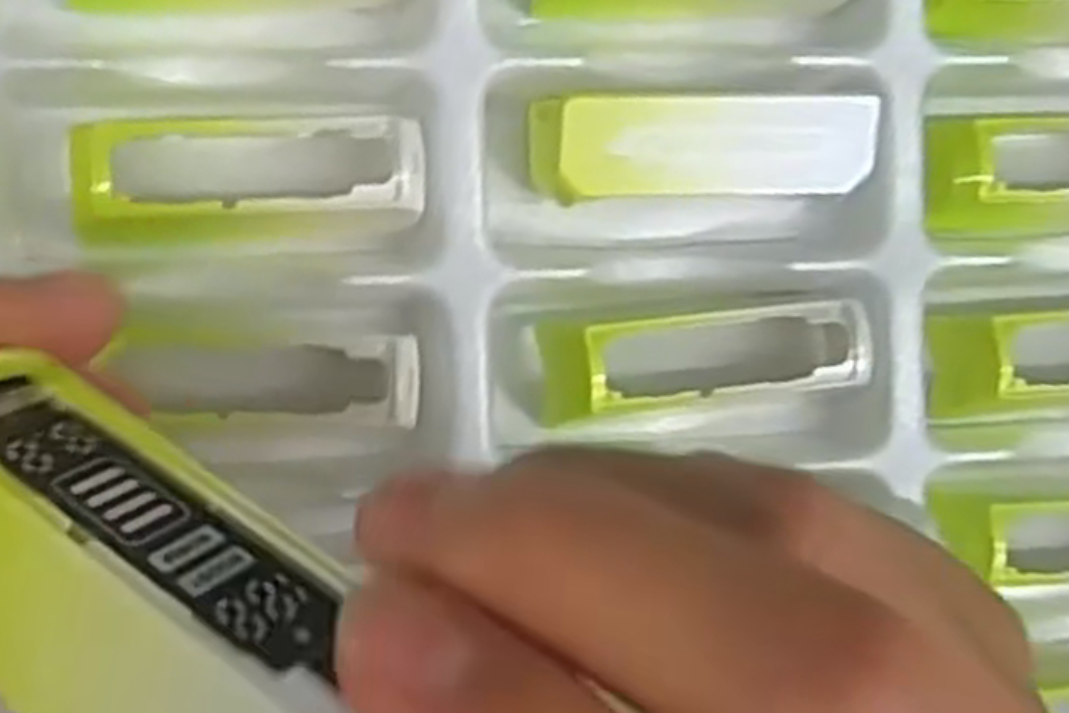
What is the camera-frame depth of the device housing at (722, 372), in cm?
30.9
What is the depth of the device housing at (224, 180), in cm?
28.9
